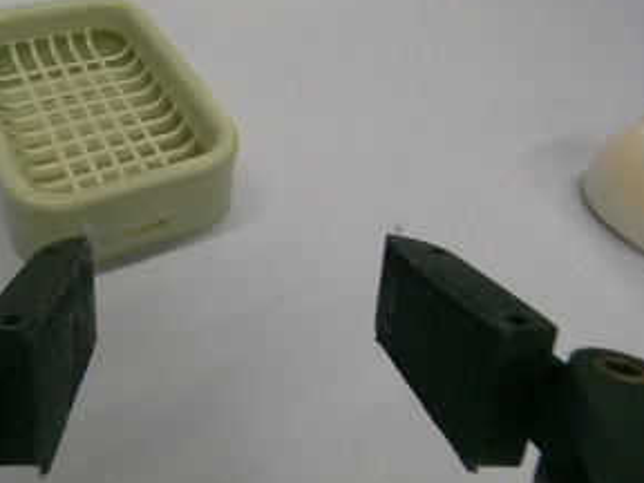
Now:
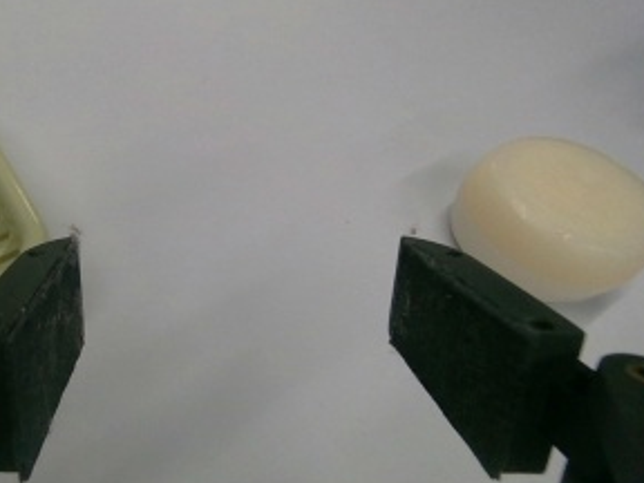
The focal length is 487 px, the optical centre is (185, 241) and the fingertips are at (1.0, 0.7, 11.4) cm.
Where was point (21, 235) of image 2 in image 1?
[211, 137]
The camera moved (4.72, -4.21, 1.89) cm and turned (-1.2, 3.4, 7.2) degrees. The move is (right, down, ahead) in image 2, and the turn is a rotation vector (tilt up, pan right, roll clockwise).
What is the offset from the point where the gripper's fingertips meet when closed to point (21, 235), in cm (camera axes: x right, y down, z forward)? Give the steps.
Match in image 1: (211, 137)
Lens distortion: small
With the camera's turn undone = (211, 137) rotated by (1.2, -3.4, -7.2) degrees = (168, 126)
Parallax in x = 168 - 21 = 147 px
Pixels from centre = 168 - 185 = -17 px
Depth = (focal length * move right - pixels from centre * move ahead) / parallax = (487 * 4.72 - (-17) * 1.89) / 147 = (2298.64 - (-32.13)) / 147 = 2330.77 / 147 = 15.9 cm
Right of the camera = (x - centre x) * depth / focal length = (21 - 185) * 15.9 / 487 = -5.4 cm
Down from the camera = (y - centre y) * depth / focal length = (235 - 241) * 15.9 / 487 = -0.2 cm
Offset = (right, down, depth) - fingertips = (-5.4, -0.2, 15.9) - (1.0, 0.7, 11.4) = (-6.4, -0.9, 4.5) cm
Between the fingers? no
